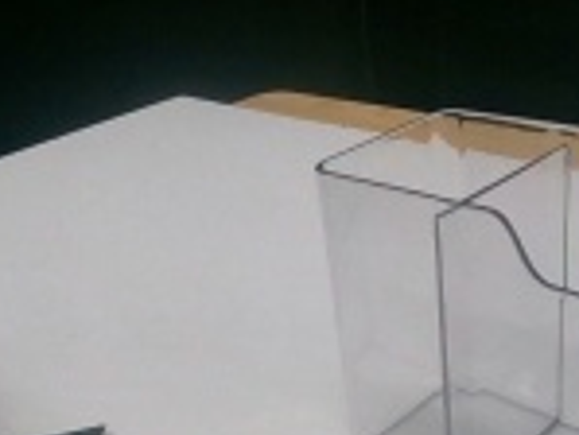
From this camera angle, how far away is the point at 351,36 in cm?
161.2

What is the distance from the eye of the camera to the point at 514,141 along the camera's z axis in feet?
0.824

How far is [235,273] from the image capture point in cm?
41.1

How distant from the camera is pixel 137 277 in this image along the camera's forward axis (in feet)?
1.371

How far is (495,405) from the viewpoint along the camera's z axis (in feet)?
0.690

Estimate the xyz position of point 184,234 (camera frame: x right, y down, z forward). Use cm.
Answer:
(-5.8, 1.0, 46.2)

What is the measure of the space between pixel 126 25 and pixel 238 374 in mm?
934

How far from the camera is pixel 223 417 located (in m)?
0.302

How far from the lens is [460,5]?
1707 millimetres

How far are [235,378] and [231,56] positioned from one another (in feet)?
3.620

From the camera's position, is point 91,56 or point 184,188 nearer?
point 184,188

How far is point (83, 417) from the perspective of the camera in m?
0.312

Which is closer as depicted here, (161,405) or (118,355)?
(161,405)

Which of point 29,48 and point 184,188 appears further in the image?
point 29,48

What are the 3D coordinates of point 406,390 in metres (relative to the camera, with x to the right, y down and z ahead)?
(0.033, 0.049, 0.235)

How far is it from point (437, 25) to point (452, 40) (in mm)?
46

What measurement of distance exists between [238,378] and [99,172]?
0.291m
